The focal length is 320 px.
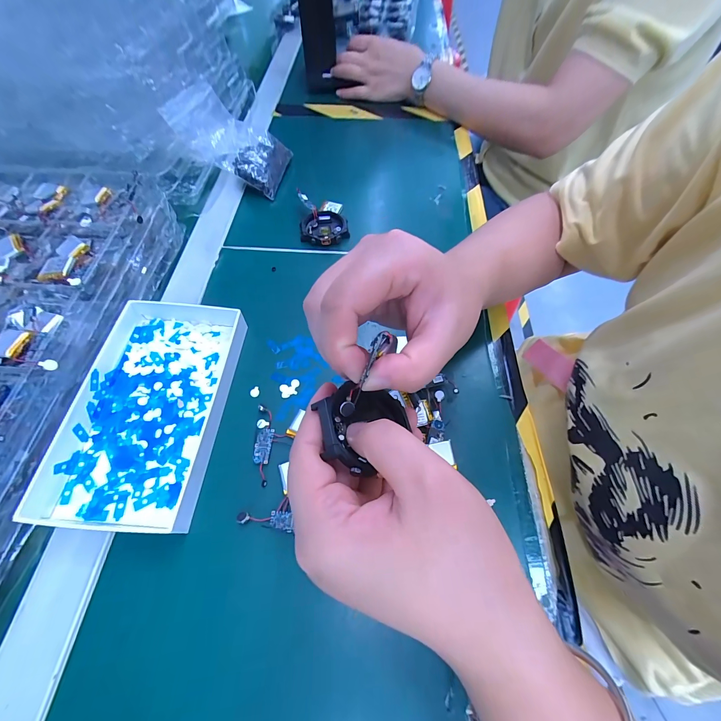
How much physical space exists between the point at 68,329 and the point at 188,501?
0.536 feet

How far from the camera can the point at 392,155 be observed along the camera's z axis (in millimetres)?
516

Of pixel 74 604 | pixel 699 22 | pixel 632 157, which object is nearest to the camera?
pixel 74 604

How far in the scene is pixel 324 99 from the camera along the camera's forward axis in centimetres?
51.2

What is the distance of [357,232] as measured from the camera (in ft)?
2.019

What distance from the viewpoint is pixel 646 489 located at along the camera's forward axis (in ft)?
0.700

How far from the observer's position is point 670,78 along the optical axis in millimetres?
447

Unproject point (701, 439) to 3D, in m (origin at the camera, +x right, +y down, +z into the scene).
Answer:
(0.203, 0.047, 0.190)

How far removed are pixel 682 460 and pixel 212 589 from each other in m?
0.310

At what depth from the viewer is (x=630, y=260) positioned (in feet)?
0.832

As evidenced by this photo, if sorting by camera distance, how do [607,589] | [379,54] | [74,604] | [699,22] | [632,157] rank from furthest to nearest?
[379,54] > [699,22] > [607,589] > [632,157] > [74,604]

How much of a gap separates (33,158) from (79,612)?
1.416ft

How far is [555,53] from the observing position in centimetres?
45.0

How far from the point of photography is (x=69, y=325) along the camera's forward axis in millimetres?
248

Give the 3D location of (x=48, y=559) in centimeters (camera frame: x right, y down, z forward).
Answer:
(-20.4, 13.0, 20.9)

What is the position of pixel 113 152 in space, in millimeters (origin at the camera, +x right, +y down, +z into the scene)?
(-260, -219, 337)

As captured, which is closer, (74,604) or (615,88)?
(74,604)

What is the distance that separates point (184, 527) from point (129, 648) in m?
0.068

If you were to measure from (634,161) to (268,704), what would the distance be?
1.360 ft

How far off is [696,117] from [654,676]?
17.94 inches

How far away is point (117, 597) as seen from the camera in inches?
7.94

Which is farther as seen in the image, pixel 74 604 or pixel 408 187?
pixel 408 187
